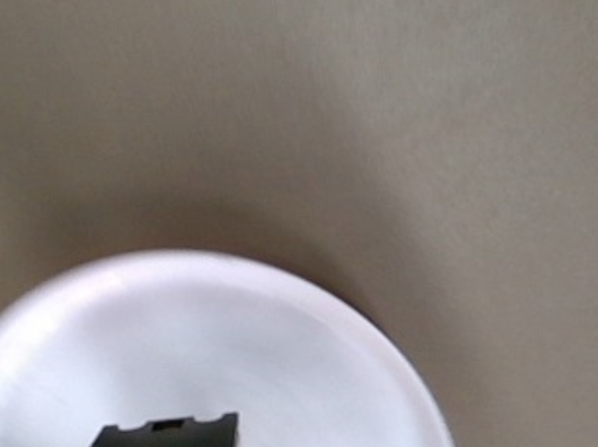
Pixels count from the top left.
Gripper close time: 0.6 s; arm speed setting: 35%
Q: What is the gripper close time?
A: The gripper close time is 0.6 s.
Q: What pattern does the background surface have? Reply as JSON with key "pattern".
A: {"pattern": "plain"}
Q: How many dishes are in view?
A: There is one dish in view.
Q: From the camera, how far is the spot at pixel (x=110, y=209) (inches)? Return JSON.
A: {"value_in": 10.1}
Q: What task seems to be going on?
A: Reaching over a round white dish
